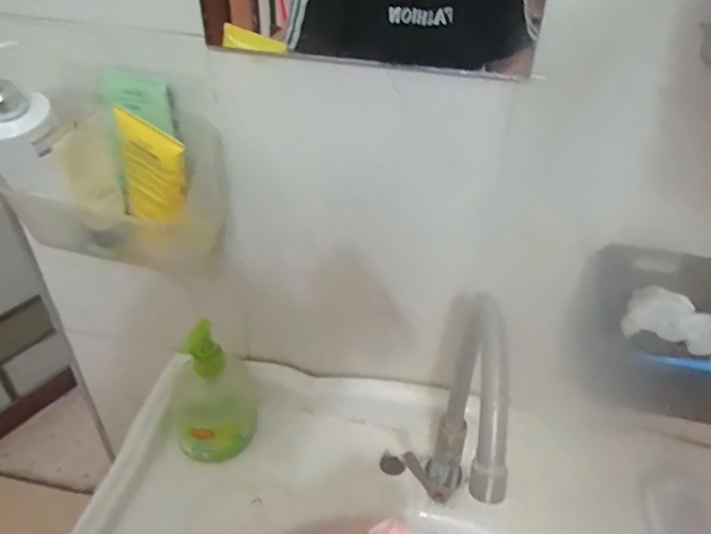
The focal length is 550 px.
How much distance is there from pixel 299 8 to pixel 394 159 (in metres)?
0.47

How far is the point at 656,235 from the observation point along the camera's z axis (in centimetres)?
45.7

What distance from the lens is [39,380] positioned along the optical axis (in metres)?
1.47

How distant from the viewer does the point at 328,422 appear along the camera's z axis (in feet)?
2.18

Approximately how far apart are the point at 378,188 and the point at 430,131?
0.299 feet

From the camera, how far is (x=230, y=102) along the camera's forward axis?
0.47m

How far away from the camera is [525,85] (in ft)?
1.32

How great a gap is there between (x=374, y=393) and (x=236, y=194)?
0.929 ft

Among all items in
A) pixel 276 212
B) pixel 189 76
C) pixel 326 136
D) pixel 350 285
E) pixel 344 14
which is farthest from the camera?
pixel 344 14

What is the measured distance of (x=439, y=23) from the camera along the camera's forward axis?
0.87 metres

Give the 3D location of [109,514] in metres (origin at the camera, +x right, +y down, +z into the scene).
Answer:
(-0.235, 0.236, 0.566)

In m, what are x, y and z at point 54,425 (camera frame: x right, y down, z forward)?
(-0.797, 0.414, 1.548)

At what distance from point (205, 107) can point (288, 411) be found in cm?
37.6

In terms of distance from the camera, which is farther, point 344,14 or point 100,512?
point 344,14

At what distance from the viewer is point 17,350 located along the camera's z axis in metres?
1.40

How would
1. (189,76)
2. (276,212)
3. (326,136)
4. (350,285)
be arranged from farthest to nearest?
(350,285) → (276,212) → (326,136) → (189,76)

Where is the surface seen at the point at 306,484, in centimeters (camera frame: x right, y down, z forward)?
(-5.0, 22.6, 60.6)

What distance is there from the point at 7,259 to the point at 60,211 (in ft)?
3.76

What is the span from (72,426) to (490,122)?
153.2 cm

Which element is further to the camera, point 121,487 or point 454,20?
point 454,20

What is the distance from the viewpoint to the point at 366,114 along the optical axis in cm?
46.2

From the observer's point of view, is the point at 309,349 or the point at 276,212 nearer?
the point at 276,212

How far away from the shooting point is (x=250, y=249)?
0.58 m
